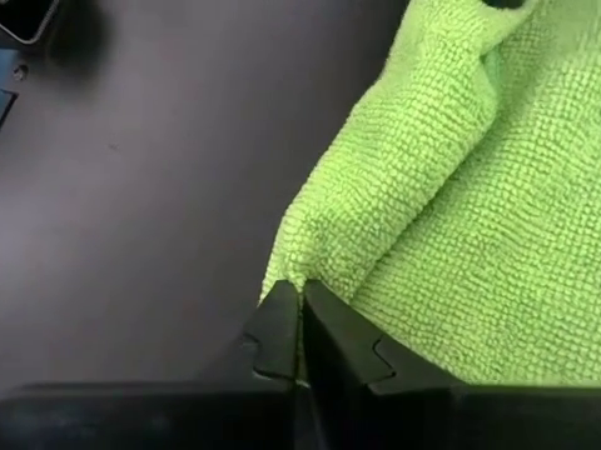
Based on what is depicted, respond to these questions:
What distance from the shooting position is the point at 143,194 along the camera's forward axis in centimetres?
14.7

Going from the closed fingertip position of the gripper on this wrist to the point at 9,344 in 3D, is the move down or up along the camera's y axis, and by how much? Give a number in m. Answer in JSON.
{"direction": "down", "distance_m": 0.027}

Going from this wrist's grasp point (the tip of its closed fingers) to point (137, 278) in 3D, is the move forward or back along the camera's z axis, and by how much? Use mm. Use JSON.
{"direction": "forward", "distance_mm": 29}

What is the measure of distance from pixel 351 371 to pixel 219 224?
0.279ft

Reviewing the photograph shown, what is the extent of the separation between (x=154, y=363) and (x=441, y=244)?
9.6cm

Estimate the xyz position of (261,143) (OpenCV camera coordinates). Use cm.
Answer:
(-1.4, -2.8, 14.0)

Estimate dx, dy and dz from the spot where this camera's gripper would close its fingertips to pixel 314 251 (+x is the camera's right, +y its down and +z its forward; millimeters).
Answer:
(3, -12, -2)

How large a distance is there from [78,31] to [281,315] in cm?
18.0

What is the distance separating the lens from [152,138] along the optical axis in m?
0.153

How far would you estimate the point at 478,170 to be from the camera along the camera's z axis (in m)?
0.116

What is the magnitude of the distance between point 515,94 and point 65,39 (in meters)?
0.192

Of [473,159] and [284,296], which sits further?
[473,159]

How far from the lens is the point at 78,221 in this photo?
5.98 inches

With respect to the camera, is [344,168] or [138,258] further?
[138,258]

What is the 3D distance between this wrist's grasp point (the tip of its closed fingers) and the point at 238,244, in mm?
33

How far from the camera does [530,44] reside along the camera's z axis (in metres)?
0.123

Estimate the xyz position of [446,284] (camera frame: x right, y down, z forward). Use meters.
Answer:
(0.038, 0.016, 0.110)

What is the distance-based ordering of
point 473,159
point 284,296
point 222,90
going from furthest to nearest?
point 222,90 → point 473,159 → point 284,296

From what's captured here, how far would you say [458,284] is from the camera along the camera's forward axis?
0.110 meters

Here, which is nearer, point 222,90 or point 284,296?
point 284,296

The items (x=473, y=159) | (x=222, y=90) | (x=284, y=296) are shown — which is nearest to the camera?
(x=284, y=296)

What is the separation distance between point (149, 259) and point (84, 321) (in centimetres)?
3.4

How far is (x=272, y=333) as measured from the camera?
0.074m

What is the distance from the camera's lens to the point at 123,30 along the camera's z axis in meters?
0.174

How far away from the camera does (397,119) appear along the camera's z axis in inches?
4.36

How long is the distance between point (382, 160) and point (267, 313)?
52 millimetres

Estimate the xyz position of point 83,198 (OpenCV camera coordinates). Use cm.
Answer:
(-8.7, -1.1, 15.5)
